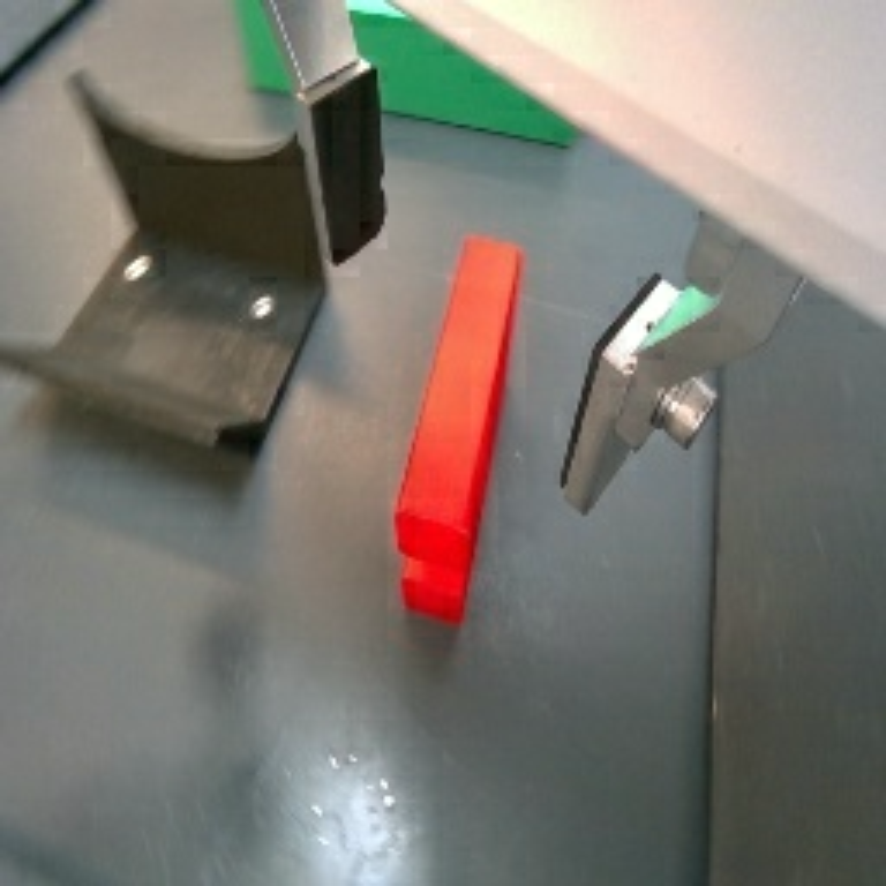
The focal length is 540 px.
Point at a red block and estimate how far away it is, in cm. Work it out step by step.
Location: (448, 472)
Edge pixels: (420, 417), (492, 431)
Apparent span = sqrt((492 - 420)**2 + (431 - 417)**2) = 73 px
Actual span ~ 2.5 cm
Depth = focal length * actual span / apparent span = 540 * 2.5 / 73 = 18.5 cm
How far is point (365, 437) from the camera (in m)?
0.258
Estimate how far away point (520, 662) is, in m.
0.213
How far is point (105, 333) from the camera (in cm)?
27.7
